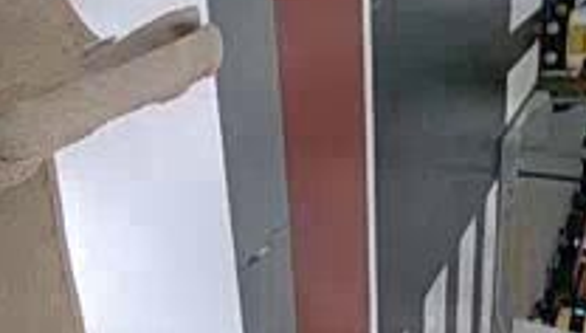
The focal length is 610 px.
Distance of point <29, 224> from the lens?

Depth: 35.4 centimetres.

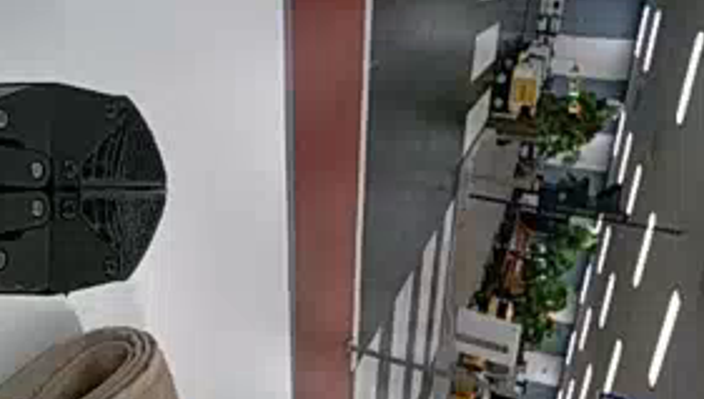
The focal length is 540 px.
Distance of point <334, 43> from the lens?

Depth: 274.1 centimetres.

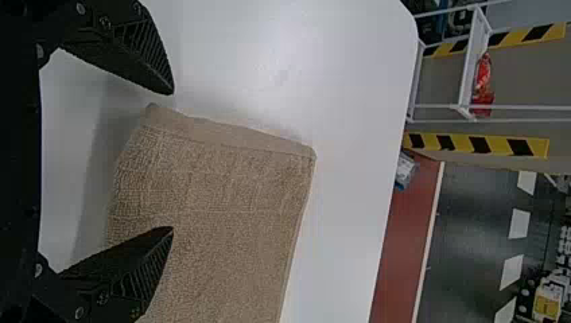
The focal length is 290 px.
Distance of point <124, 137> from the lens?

Depth: 18.7 centimetres.

